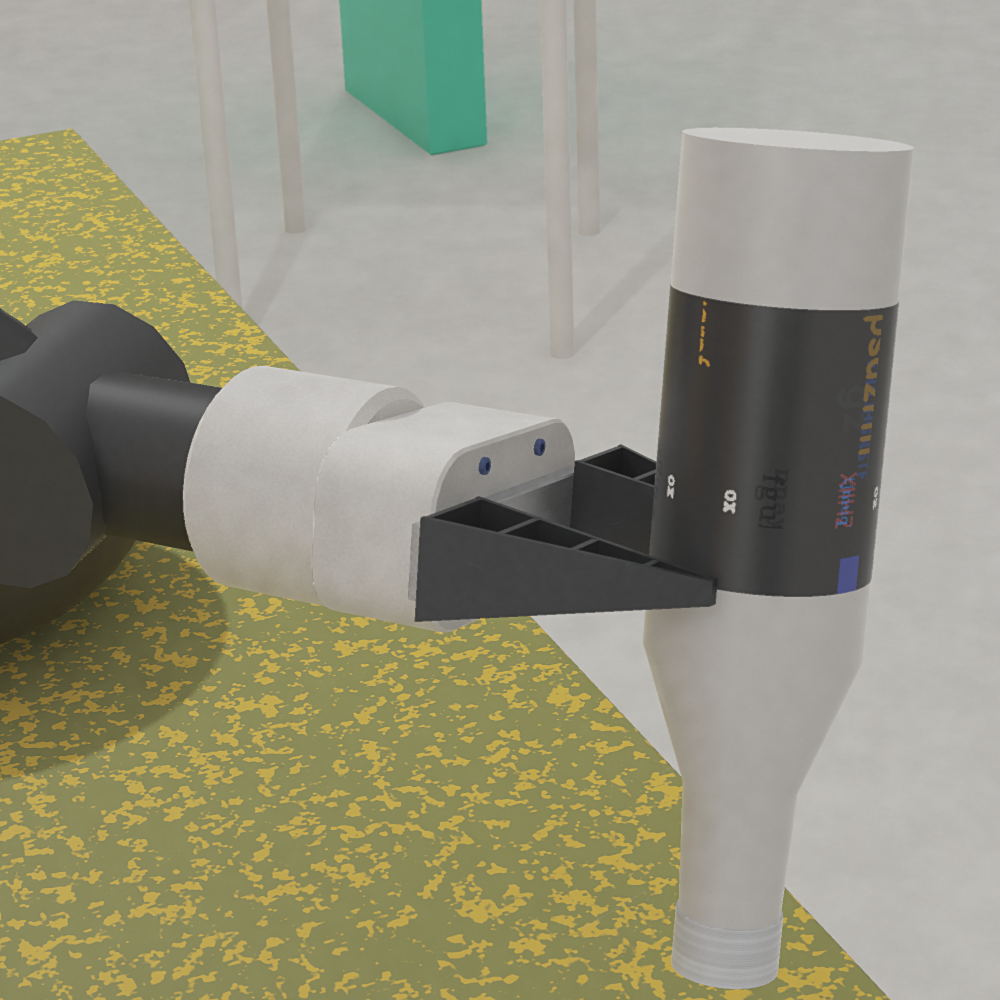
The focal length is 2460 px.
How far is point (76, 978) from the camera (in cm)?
79.3
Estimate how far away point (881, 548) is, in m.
2.360
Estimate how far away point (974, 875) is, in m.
1.892
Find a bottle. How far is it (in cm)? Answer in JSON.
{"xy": [767, 499], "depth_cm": 63.0}
